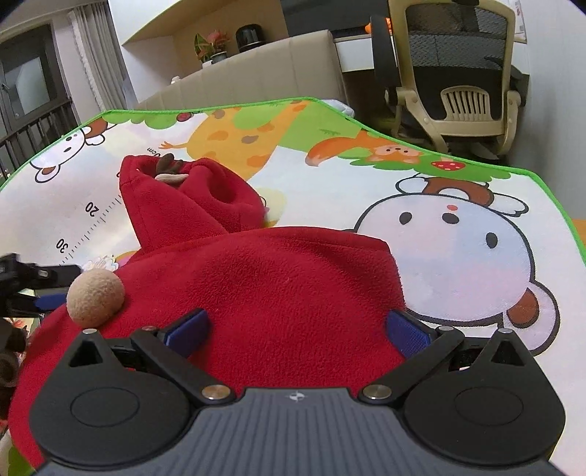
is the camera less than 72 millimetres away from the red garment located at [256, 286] No
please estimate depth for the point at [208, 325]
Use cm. 11.9
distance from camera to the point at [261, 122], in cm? 59.4
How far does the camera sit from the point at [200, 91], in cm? 125.6
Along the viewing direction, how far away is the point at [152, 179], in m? 0.250
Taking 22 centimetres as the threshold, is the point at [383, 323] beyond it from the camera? No
